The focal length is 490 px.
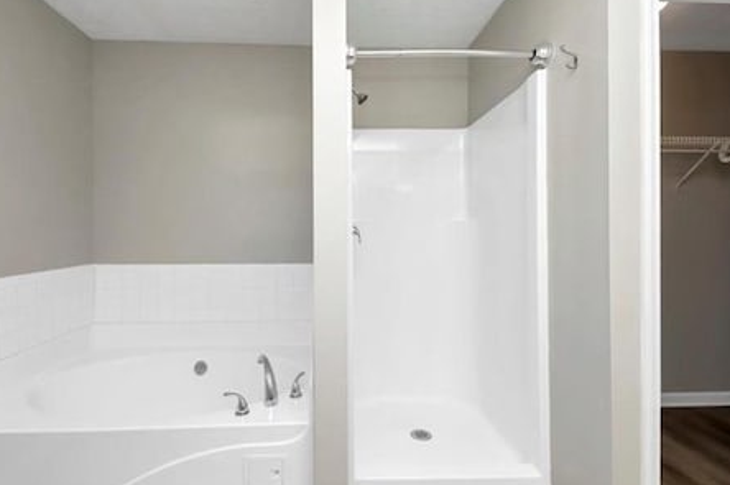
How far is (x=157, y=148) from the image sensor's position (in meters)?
3.02

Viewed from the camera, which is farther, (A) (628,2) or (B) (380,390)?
(B) (380,390)

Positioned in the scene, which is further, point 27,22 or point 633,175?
point 27,22

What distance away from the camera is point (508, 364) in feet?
8.20

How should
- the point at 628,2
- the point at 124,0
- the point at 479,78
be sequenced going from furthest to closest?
the point at 479,78 → the point at 124,0 → the point at 628,2

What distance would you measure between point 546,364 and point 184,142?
2426 mm

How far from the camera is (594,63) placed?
65.4 inches

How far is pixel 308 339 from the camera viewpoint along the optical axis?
3074mm

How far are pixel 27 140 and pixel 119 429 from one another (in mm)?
1512

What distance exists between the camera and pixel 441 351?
3.14m

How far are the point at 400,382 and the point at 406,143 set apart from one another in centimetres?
151

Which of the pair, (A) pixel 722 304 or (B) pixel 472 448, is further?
(A) pixel 722 304

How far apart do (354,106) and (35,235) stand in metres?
1.97

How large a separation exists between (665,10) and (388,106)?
161cm

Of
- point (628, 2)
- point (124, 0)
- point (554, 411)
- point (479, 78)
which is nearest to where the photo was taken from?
point (628, 2)

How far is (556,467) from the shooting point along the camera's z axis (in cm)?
204

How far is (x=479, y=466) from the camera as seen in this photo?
2188mm

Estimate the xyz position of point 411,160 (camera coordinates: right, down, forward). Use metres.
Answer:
(0.29, -0.53, 3.10)

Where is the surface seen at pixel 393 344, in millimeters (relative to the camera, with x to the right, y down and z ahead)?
(177, 641, 3120)

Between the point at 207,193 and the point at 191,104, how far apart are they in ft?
1.90

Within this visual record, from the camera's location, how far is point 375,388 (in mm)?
3110

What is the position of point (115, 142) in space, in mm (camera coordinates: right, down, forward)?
(-1578, -636, 2991)

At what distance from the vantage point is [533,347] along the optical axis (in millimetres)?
2159
